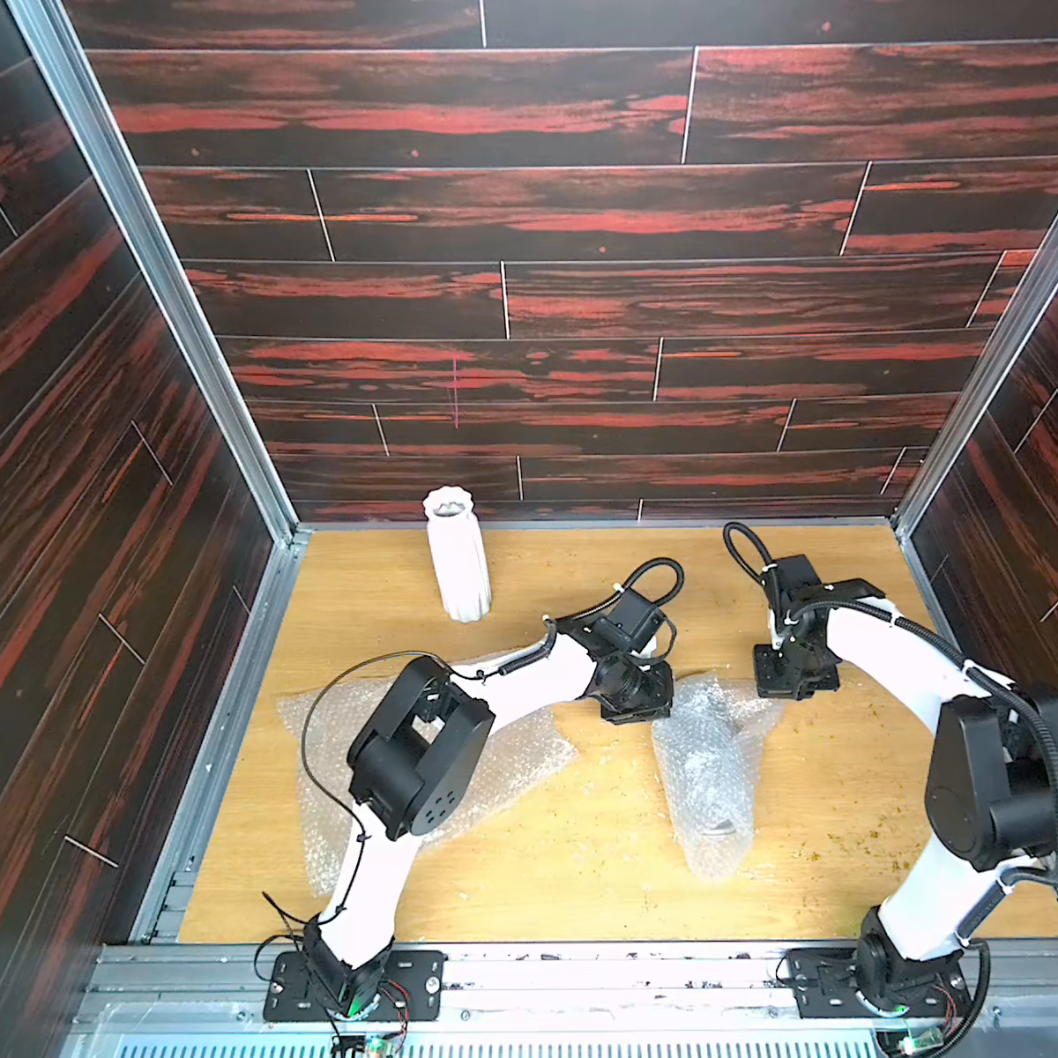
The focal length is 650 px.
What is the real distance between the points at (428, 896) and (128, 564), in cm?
57.0
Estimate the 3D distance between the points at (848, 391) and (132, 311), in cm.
103.6
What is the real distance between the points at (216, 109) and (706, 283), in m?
0.63
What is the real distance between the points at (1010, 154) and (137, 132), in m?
1.05
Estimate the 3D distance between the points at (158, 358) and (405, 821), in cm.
75.4
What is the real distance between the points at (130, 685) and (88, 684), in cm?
8.0
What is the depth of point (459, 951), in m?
0.78
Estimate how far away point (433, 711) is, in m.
0.58
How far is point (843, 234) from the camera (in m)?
0.84
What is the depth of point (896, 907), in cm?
64.4
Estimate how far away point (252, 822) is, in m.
0.87
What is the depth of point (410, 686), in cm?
55.3
